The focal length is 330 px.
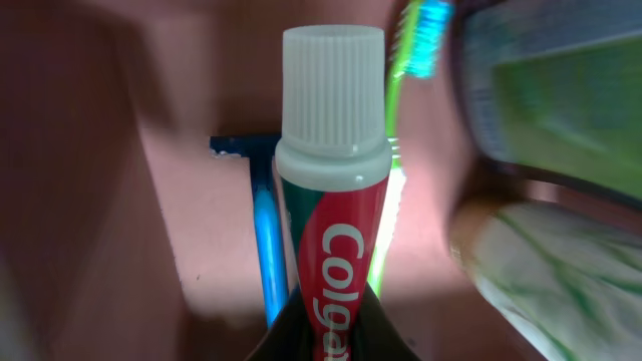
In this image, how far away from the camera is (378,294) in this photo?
16.7 centimetres

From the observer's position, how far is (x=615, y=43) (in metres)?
0.070

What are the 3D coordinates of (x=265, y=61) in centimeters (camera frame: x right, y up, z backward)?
(-2.4, 5.0, -13.6)

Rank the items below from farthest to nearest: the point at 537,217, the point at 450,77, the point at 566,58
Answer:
the point at 450,77, the point at 537,217, the point at 566,58

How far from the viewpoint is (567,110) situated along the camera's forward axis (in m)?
0.086

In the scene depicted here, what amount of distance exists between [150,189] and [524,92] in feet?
0.473

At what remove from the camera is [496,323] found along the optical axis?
0.578 ft

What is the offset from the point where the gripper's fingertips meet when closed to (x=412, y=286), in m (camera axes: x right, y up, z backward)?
(0.047, -0.021, -0.073)

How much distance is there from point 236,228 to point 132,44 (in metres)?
0.088

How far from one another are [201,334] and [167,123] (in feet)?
0.341

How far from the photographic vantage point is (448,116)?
14.7 centimetres

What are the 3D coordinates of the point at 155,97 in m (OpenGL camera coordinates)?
(-0.070, 0.035, -0.135)

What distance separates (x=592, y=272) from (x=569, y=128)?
40mm

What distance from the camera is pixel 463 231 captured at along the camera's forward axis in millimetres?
145

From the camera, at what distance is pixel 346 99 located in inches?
2.03

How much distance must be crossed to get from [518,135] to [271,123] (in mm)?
94

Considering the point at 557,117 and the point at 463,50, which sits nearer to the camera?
the point at 557,117

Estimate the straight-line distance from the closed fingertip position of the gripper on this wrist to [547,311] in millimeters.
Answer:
68

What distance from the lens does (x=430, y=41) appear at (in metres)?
0.136

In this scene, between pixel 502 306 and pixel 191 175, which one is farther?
pixel 191 175

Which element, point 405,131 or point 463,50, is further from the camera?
point 405,131

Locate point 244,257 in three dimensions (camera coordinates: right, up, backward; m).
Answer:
(-0.038, -0.036, -0.156)

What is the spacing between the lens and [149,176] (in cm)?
14.1

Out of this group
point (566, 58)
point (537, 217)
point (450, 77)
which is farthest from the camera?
point (450, 77)

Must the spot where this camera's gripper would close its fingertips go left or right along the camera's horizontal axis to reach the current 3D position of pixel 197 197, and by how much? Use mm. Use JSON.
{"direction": "left", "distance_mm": 56}

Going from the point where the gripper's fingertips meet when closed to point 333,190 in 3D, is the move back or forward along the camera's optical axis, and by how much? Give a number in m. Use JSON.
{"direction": "back", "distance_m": 0.043}

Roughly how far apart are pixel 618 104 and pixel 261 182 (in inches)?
4.40
